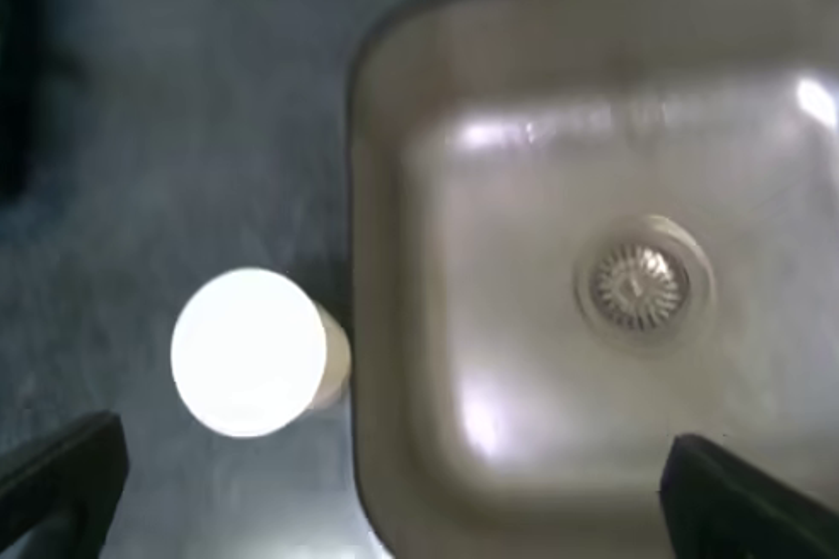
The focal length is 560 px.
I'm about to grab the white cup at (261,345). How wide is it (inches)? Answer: Approximately 2.9 in
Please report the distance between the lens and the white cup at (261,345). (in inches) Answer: Approximately 9.9 in
